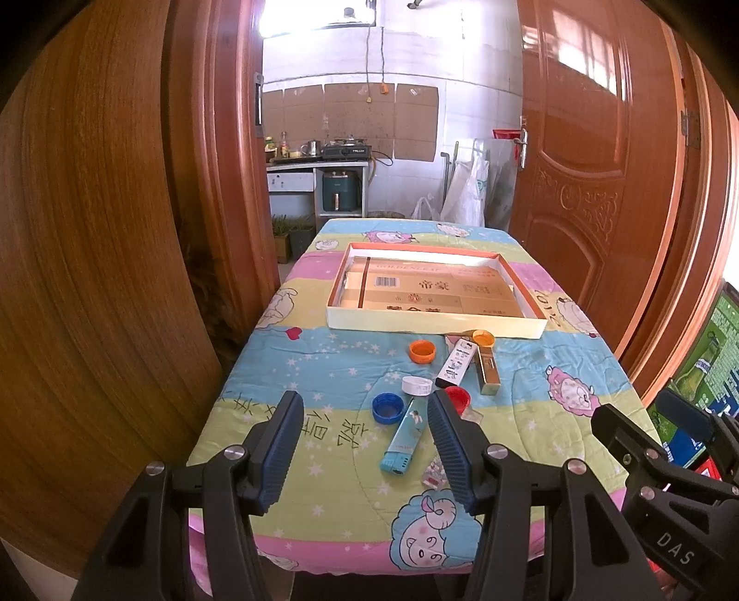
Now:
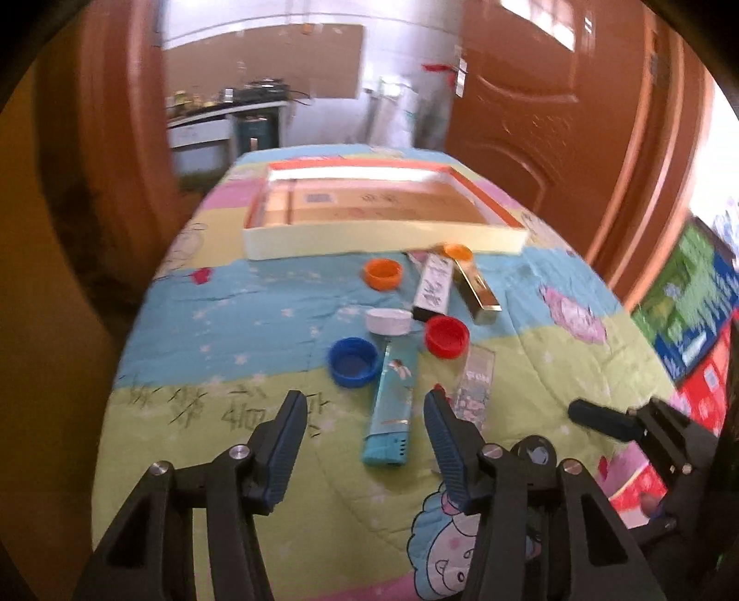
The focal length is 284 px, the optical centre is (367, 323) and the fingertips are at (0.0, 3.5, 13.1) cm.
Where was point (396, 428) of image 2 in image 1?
[404, 451]
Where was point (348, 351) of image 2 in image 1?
[386, 401]
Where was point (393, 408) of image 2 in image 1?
[405, 439]
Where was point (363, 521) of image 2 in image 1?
[371, 502]
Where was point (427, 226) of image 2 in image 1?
[462, 317]
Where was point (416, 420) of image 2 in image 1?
[418, 450]
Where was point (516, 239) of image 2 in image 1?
[536, 328]
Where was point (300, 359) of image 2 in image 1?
[356, 403]
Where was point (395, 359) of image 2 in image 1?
[414, 411]
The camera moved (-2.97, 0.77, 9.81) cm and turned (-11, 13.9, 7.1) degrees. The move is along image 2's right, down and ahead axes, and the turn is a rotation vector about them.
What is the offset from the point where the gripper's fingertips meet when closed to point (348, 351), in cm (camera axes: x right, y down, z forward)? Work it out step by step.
Same point in image 1: (386, 401)
Lens distortion: small
Corrected for the turn = (386, 401) rotated by (11, -13.9, -7.1) degrees = (323, 346)
Disparity in x = 323 − 348 = -25 px
Pixels from centre = 323 − 367 = -44 px
Depth = (focal length × move right − pixels from centre × move ahead) ÷ disparity = (284 × (-2.97) − (-44) × 9.81) ÷ (-25) = (-843.48 − (-431.64)) ÷ (-25) = -411.84 ÷ (-25) = 16.5 cm
Right of the camera = (x − centre x) × depth ÷ focal length = (348 − 367) × 16.5 ÷ 284 = -1.1 cm
Down from the camera = (y − centre y) × depth ÷ focal length = (351 − 323) × 16.5 ÷ 284 = 1.6 cm
Offset = (right, down, depth) − fingertips = (-1.1, 1.6, 16.5) − (0.0, 3.5, 13.1) = (-1.1, -1.9, 3.4) cm
If I closed now, would that point be between the fingertips? no
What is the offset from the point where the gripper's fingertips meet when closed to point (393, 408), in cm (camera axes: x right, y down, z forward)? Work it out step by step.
Same point in image 1: (405, 439)
Lens distortion: too large to triangulate
Estimated depth ≈ 14.6 cm
Right of the camera = (x − centre x) × depth ÷ focal length = (393 − 367) × 14.6 ÷ 284 = 1.3 cm
Down from the camera = (y − centre y) × depth ÷ focal length = (408 − 323) × 14.6 ÷ 284 = 4.4 cm
Offset = (right, down, depth) − fingertips = (1.3, 4.4, 14.6) − (0.0, 3.5, 13.1) = (1.3, 0.9, 1.5) cm
If I closed now, would that point be between the fingertips? maybe
